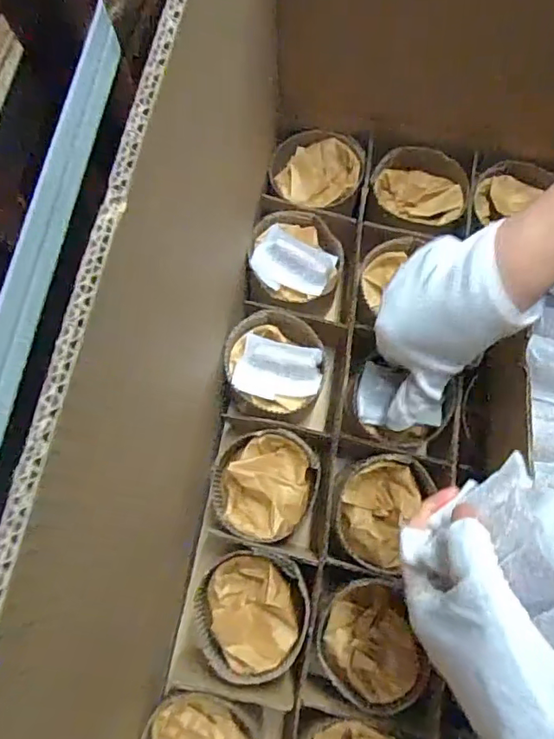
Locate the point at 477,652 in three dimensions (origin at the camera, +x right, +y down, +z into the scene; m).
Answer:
(0.094, 0.133, 0.255)

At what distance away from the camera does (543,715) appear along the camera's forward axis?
0.231 metres

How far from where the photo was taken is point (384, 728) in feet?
1.260

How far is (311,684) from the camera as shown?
392 millimetres

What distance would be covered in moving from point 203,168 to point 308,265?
12.9cm

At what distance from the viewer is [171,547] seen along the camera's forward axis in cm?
50.5

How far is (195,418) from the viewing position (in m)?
0.531

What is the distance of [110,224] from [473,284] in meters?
0.218

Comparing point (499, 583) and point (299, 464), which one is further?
point (299, 464)

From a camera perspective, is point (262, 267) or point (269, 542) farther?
point (262, 267)

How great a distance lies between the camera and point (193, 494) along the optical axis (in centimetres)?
52.4

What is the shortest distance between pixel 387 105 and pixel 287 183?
109mm

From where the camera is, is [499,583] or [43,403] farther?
[499,583]

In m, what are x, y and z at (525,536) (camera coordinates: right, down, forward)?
(0.124, 0.084, 0.272)

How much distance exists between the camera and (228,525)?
423mm

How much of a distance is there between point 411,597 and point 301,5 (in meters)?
0.420

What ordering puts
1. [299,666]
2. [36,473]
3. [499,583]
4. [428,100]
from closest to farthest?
[36,473], [499,583], [299,666], [428,100]

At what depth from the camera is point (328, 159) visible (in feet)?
1.716

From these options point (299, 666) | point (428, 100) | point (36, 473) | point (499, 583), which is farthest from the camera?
point (428, 100)

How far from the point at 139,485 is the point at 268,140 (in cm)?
33.9

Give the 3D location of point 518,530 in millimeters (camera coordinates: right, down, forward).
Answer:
(122, 81, 275)

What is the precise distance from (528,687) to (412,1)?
0.446m

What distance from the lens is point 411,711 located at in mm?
390
